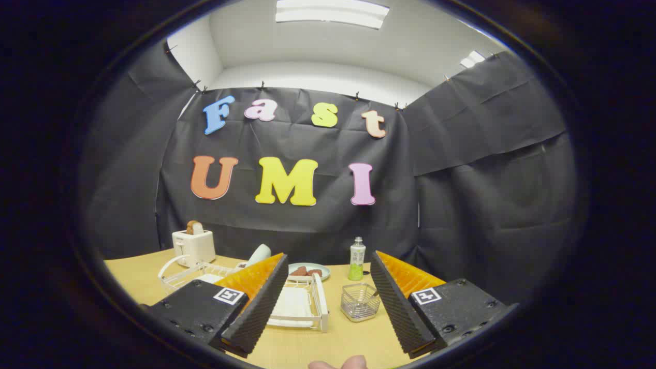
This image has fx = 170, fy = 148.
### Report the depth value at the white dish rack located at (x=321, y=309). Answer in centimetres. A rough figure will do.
It's roughly 23 cm from the lens.

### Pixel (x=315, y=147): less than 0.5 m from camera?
no

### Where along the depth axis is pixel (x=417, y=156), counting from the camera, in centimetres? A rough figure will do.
Around 111 cm.

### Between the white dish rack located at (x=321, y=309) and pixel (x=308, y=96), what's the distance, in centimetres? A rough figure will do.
Around 142 cm.

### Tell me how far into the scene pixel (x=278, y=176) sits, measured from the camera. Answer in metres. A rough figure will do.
About 0.94 m.

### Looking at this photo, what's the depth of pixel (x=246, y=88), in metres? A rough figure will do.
I'd estimate 1.03 m.

